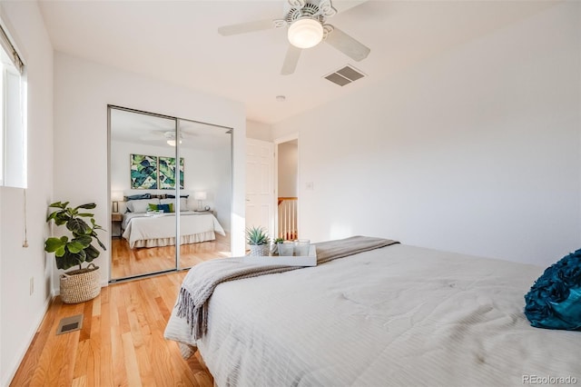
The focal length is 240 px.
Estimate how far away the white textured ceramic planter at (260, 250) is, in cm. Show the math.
Edge pixels: (249, 250), (270, 249)
True span ≈ 13.0 cm
Span in pixels = √((270 - 249)² + (250 - 249)²) = 21 px
Depth = focal length · true span / span in pixels = 240 · 13.0 / 21 = 148.6 cm
